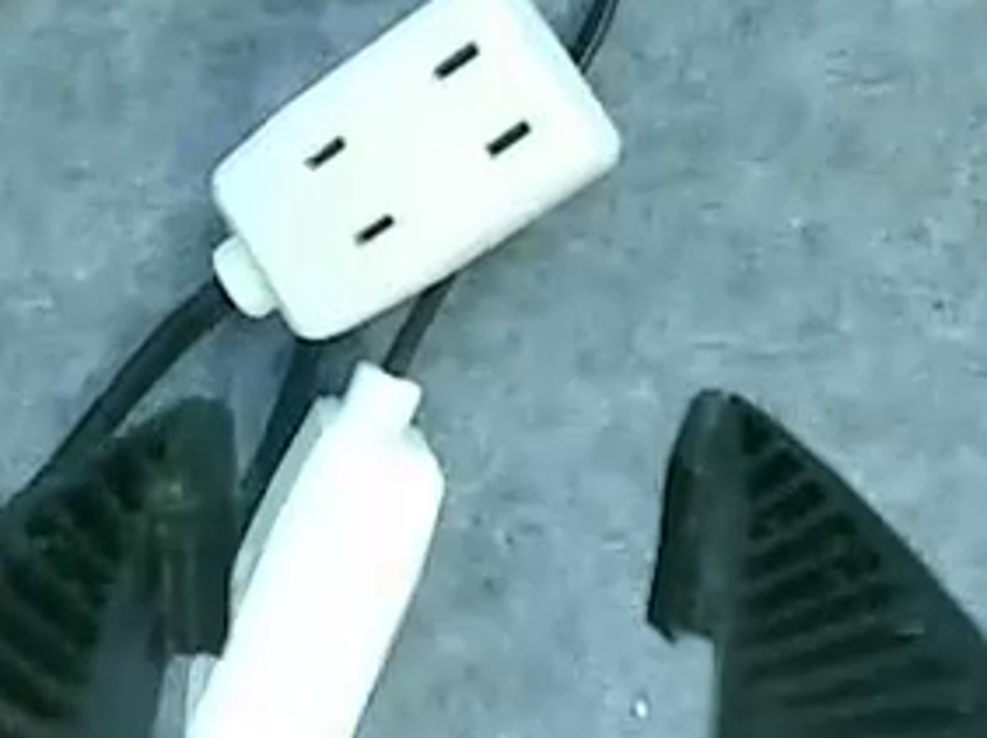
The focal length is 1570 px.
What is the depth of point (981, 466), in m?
0.24
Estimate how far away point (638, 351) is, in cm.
23.4
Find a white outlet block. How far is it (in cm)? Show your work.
Pixel: (418, 162)
Endpoints: (249, 265), (566, 53)
Span in the image = sqrt((566 - 249)^2 + (265 - 53)^2) = 381 px
Real span: about 5.1 cm
Depth = focal length * real span / span in the image = 1570 * 5.1 / 381 = 21.0 cm
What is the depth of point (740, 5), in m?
0.22
